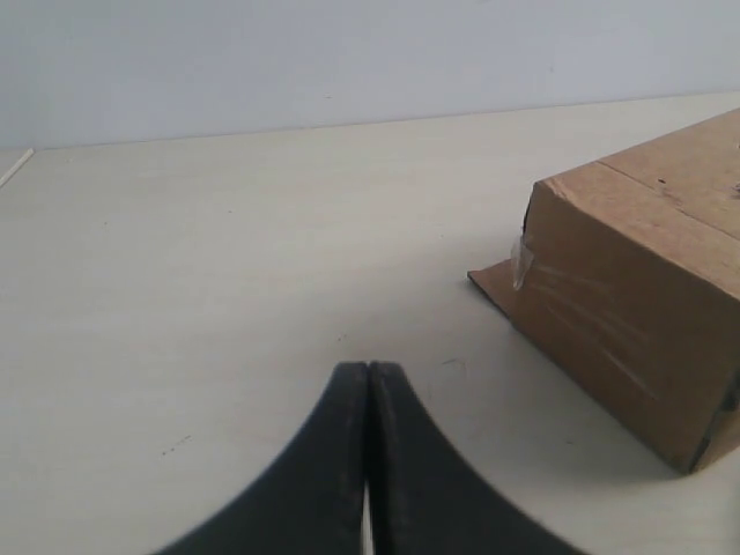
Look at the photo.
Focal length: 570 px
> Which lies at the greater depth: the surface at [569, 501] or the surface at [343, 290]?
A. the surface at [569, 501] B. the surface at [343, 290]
B
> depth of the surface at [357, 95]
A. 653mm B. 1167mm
A
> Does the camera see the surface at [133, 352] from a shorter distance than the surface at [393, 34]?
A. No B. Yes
B
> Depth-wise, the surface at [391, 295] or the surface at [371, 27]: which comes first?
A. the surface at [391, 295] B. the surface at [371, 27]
A
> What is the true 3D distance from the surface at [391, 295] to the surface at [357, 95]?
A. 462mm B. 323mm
B
